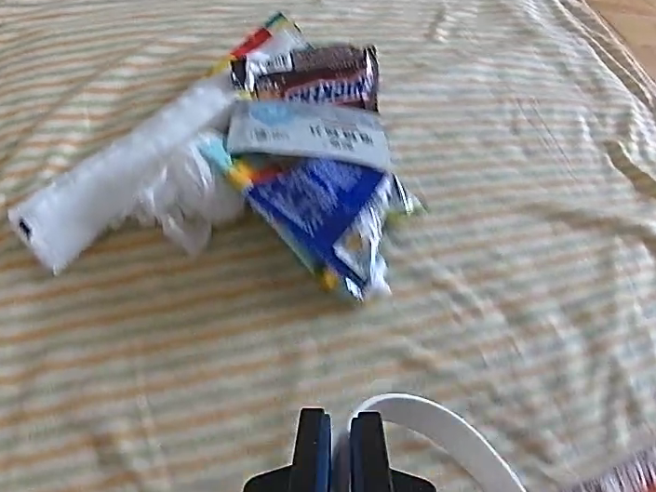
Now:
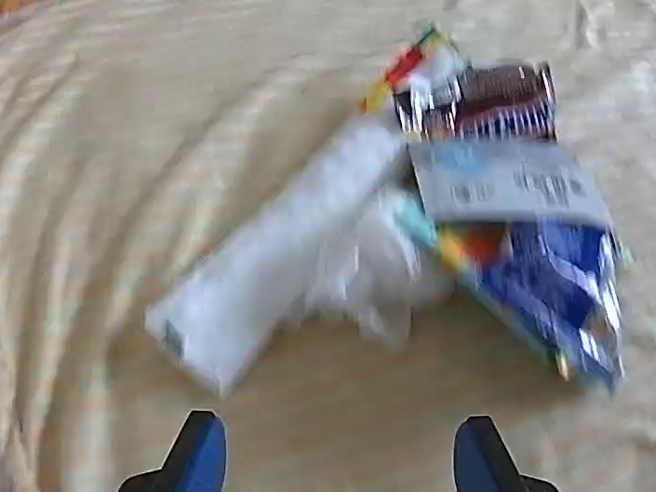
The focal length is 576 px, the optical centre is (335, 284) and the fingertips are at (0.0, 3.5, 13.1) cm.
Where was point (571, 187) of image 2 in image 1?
[361, 138]
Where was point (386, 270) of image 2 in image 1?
[187, 185]
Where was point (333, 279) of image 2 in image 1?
[147, 189]
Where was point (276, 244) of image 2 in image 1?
[114, 166]
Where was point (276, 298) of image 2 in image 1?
[107, 206]
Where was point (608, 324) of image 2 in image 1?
[364, 239]
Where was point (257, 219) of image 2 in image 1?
[105, 149]
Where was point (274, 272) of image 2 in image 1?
[109, 187]
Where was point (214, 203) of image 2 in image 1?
[80, 137]
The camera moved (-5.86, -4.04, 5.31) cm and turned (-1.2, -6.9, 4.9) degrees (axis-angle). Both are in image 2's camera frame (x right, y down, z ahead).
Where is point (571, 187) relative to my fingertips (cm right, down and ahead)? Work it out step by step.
Match in image 1: (361, 138)
Lens distortion: too large to triangulate
Depth by eye ≈ 22.3 cm
Right of the camera ≈ 9.8 cm
Down from the camera ≈ -4.0 cm
From the fingertips = (right, down, depth) - fingertips = (9.8, -4.0, 22.3) - (0.0, 3.5, 13.1) = (9.8, -7.5, 9.2) cm
Would closing now pinch that exact spot? no
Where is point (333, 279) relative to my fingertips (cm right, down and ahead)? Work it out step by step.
Match in image 1: (147, 189)
Lens distortion: too large to triangulate
Depth by eye ≈ 20.5 cm
Right of the camera = (x - centre x) × depth / focal length = (333 - 335) × 20.5 / 576 = -0.1 cm
Down from the camera = (y - centre y) × depth / focal length = (279 - 284) × 20.5 / 576 = -0.2 cm
From the fingertips = (right, down, depth) - fingertips = (-0.1, -0.2, 20.5) - (0.0, 3.5, 13.1) = (-0.1, -3.7, 7.4) cm
Would closing now pinch that exact spot? no
